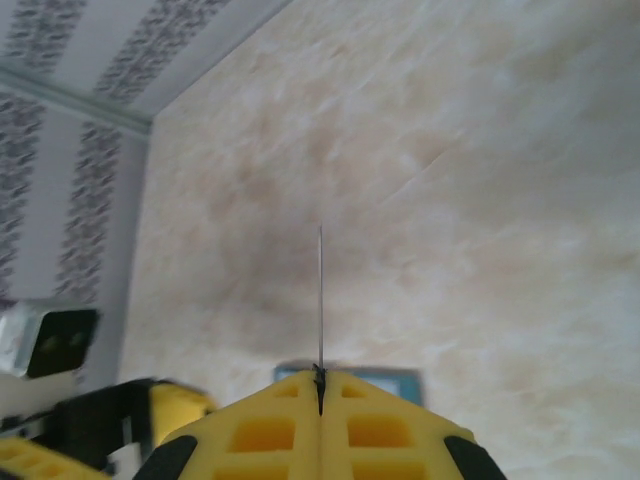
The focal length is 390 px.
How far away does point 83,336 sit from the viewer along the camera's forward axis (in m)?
0.250

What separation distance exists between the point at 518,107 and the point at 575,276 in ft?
0.375

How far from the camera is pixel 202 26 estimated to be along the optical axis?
567 mm

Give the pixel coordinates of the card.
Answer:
(320,300)

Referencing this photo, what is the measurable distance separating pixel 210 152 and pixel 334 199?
0.280 meters

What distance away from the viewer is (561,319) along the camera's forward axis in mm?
217

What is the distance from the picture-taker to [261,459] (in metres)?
0.058

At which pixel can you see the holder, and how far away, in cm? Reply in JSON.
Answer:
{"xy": [400, 377], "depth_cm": 27.7}

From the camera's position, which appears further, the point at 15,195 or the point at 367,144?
the point at 15,195

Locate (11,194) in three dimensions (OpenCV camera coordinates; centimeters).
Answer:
(-52.8, -8.5, 66.6)

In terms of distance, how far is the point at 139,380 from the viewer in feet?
0.965

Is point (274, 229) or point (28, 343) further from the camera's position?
point (274, 229)

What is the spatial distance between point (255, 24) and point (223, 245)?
30.6 centimetres

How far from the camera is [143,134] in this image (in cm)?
82.8

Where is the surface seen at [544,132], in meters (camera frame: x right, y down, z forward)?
(0.138, -0.069, 0.240)

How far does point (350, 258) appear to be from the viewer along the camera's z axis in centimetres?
33.8

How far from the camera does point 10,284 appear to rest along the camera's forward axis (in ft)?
2.126

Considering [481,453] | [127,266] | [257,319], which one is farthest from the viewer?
[127,266]

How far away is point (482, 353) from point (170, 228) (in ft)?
1.690
